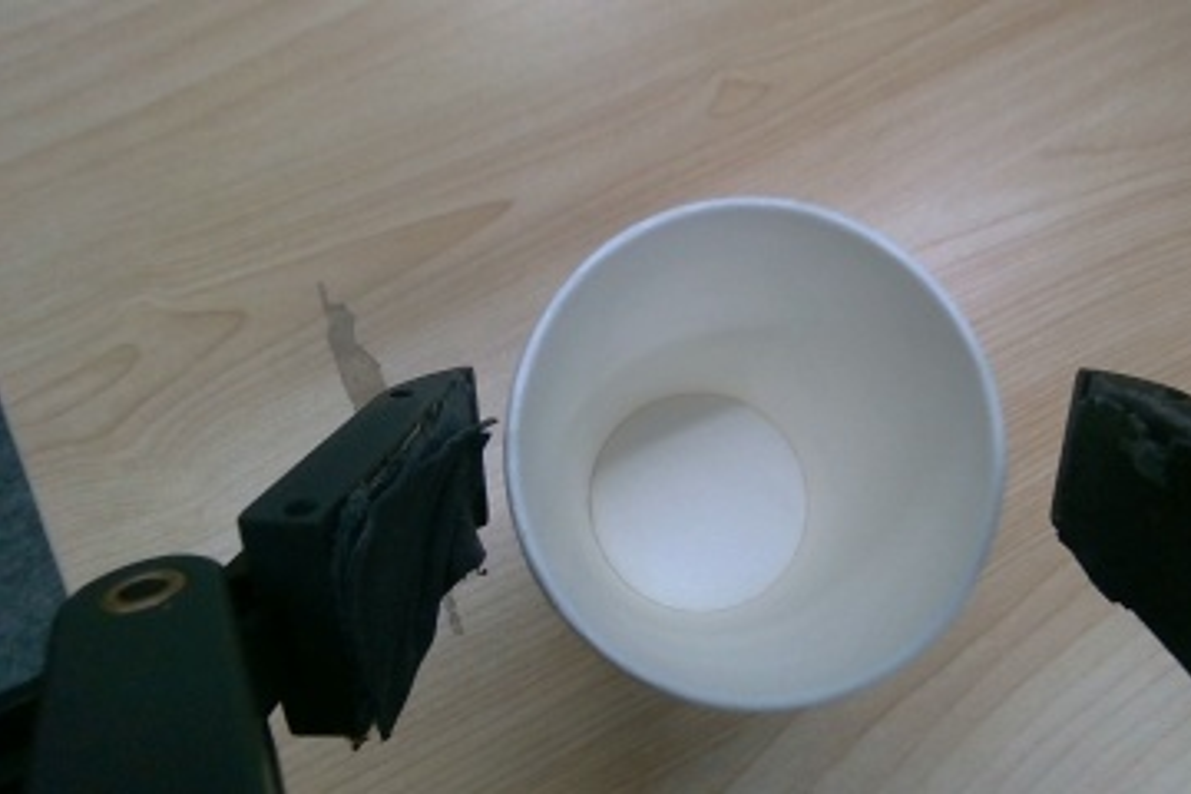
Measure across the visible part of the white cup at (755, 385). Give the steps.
Real size ≈ 7.2 cm
Endpoints: (755, 200), (755, 706)
Size in pixels = 706 - 200 = 506 px
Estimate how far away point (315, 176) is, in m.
0.189
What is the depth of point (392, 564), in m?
0.073
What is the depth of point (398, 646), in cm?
7.5
